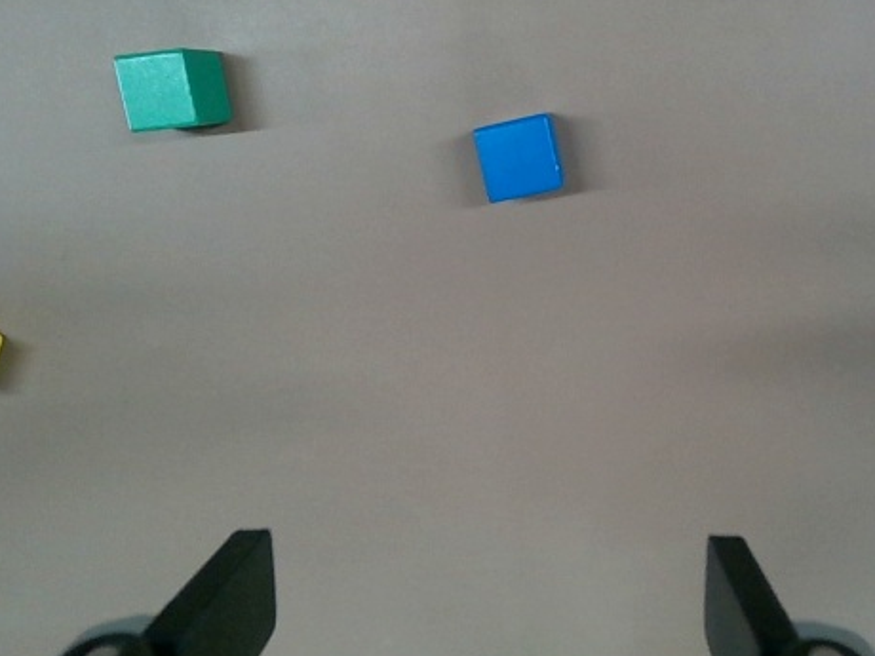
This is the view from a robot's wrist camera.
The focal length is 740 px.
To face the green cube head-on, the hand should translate 233 millimeters to the left and 150 millimeters up.
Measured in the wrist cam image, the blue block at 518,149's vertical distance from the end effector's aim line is 110 millimeters up.
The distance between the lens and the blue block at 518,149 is 481 millimeters.
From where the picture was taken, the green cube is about 482 millimeters away.
